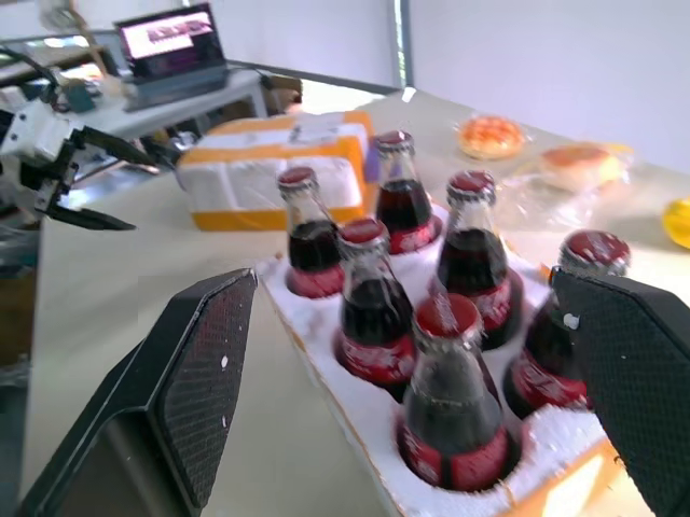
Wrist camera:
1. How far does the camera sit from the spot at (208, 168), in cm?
54.4
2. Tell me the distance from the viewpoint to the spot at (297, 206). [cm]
30.5
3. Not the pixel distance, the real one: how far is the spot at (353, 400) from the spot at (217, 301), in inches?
7.2
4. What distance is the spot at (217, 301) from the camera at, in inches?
2.9
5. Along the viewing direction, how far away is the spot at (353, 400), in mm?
240
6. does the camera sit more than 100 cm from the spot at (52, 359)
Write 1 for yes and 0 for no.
0
